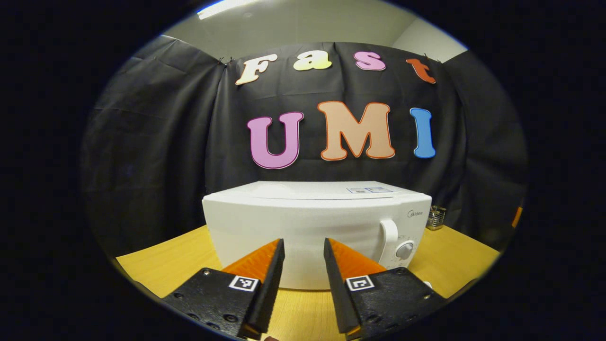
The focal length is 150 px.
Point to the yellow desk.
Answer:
(170,265)

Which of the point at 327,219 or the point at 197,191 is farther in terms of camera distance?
the point at 197,191

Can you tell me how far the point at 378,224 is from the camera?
0.185m

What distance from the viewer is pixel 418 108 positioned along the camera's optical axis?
551 millimetres

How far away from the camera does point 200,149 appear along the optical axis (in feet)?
2.409

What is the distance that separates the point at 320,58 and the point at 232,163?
0.881m

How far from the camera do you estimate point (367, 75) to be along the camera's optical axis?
597 mm

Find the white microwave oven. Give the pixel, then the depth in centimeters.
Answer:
(317, 227), 19.2 centimeters

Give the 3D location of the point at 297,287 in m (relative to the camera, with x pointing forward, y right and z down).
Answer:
(0.206, -0.009, 0.244)

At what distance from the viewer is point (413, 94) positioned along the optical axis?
0.553 metres

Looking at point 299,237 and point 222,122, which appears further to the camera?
point 222,122

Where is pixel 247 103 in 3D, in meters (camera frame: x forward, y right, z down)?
(0.739, -0.310, -0.452)

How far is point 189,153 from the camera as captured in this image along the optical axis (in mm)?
648

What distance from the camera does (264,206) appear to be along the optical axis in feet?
0.640

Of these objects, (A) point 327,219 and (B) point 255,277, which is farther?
(A) point 327,219

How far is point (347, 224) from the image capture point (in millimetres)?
188

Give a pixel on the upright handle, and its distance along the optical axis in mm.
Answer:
[388, 241], 159 mm

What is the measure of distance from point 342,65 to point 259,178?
85.3cm

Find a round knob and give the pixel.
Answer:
(405, 250)

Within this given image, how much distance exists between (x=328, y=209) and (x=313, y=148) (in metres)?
0.497

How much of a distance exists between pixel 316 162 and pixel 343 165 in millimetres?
115
